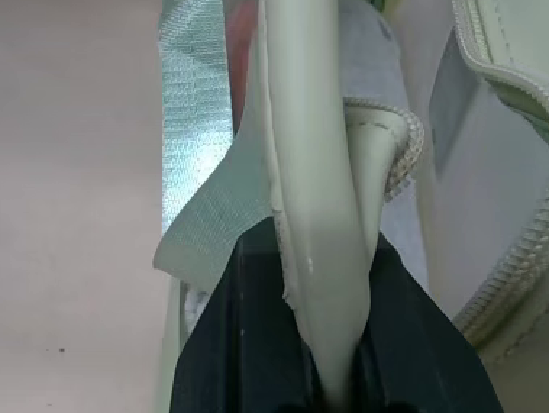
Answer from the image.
Is it the surface at 74,357 or the surface at 239,265 that's farther from the camera? Reply in plain English.

Of the surface at 74,357 and the surface at 239,265, the one with the larger depth is the surface at 74,357.

Estimate depth: the surface at 210,344. Reply in plain English.

Relative to the camera, the surface at 210,344 sits at a depth of 0.065 m.

Measure the straight-line distance from the surface at 74,357 to the surface at 232,267. Reply in plain English.

From the surface at 74,357 to the surface at 232,267 it is 0.137 m.

